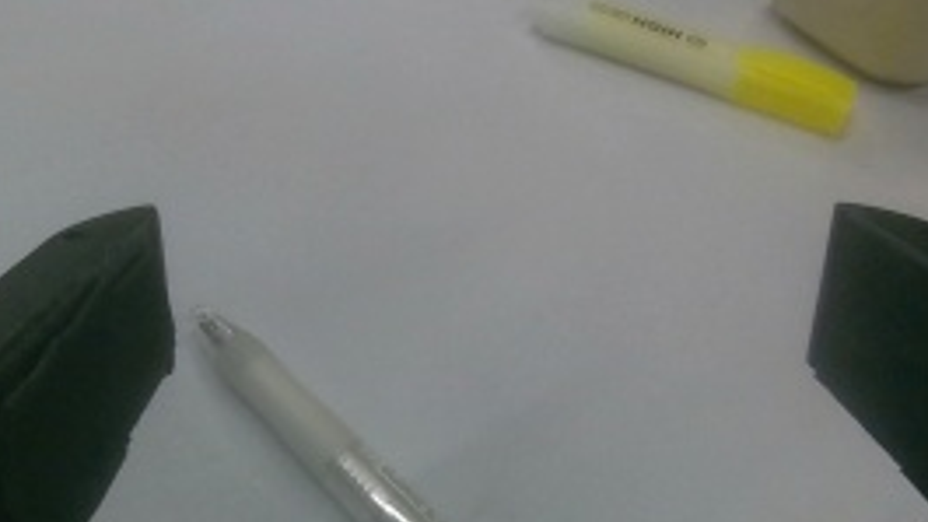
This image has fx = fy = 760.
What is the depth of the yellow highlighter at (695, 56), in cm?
26.9
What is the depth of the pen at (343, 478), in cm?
15.9
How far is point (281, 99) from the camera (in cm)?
26.1
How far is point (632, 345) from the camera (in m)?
0.196
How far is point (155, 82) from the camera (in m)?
0.264
